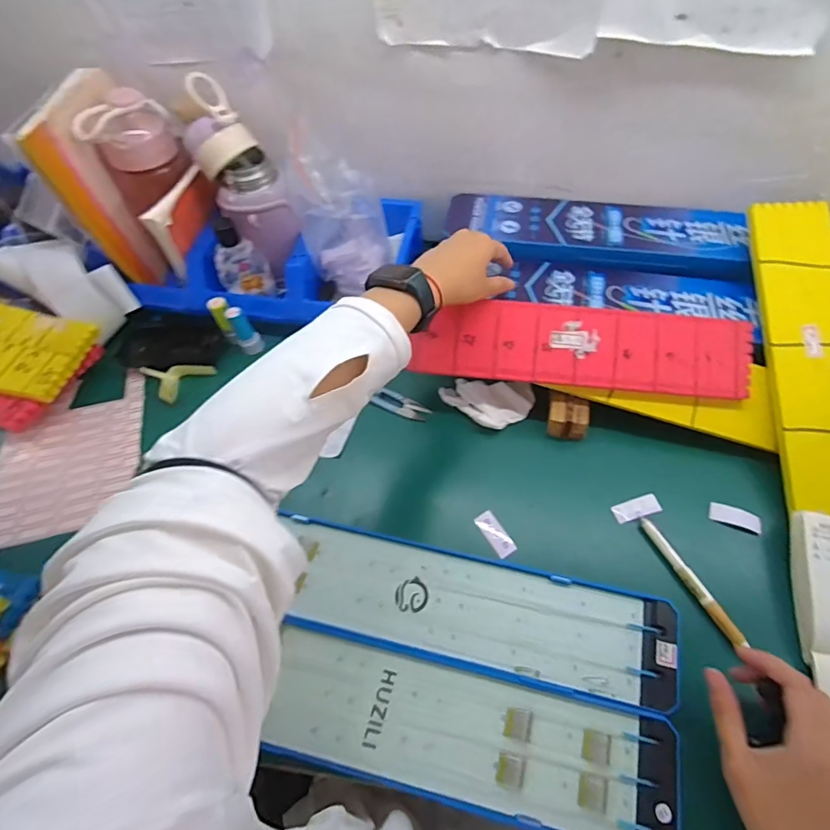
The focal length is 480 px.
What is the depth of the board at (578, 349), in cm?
49.5
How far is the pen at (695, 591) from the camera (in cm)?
43.5
